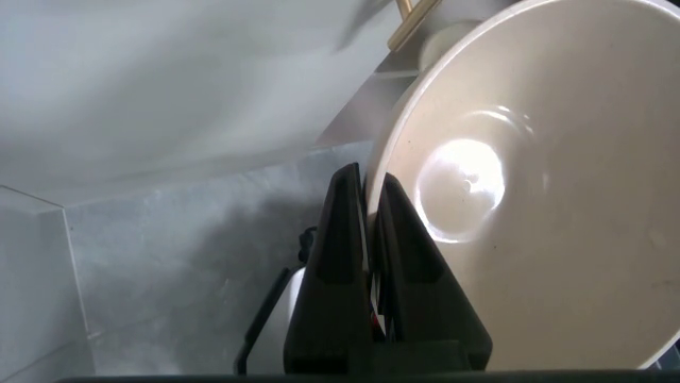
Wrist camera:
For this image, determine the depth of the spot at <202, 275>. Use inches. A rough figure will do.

27 in from the camera.

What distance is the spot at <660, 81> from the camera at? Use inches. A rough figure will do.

Its depth is about 5 in.

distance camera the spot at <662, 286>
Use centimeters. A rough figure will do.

13 cm from the camera.

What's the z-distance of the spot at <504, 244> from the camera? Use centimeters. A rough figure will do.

Looks like 17 cm.

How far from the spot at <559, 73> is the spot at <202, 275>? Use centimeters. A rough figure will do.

It comes to 70 cm.

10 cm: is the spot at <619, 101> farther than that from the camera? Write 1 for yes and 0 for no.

1

